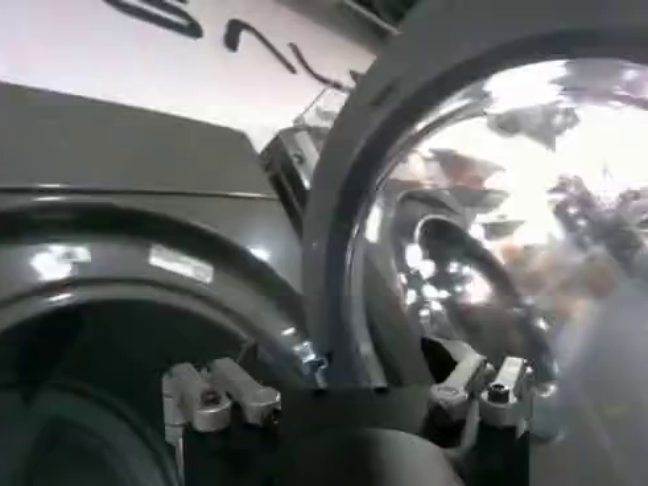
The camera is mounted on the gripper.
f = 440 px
What distance separates pixel (x=411, y=359) from the camera?
A) 0.467 meters
B) 0.699 meters

B

What's the depth to pixel (x=120, y=138)?
A) 0.523 meters
B) 2.363 meters
C) 1.111 meters

A

How much distance separates the camera from pixel (x=273, y=325)?
A) 0.503 meters
B) 0.229 meters
C) 0.104 meters
D) 0.047 meters

A

Need depth of pixel (x=218, y=328) from the camera.
A) 0.476 meters
B) 0.898 meters
C) 0.252 meters
D) 1.694 meters

A

